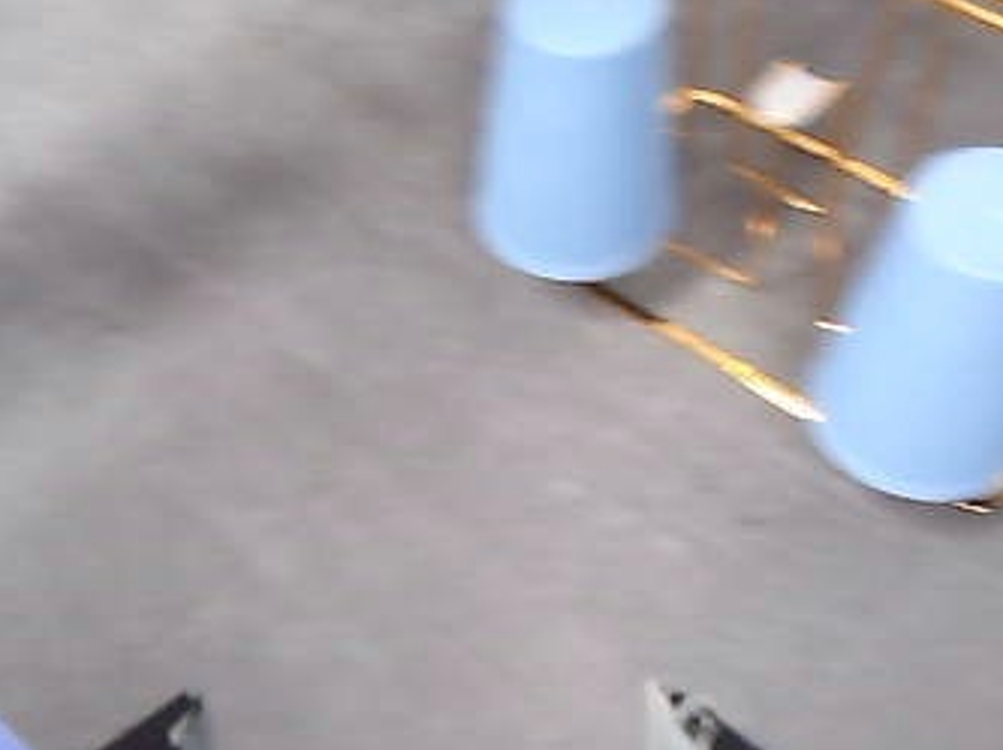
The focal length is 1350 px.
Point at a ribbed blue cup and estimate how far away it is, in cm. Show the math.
Location: (579, 197)
Edges: (483, 115), (667, 115)
Span in pixels = 667 − 483 = 184 px
Real span ≈ 7.0 cm
Depth = focal length × real span / span in pixels = 1350 × 7.0 / 184 = 51.4 cm
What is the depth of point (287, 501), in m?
0.563
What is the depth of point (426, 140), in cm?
66.1
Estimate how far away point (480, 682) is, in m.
0.515
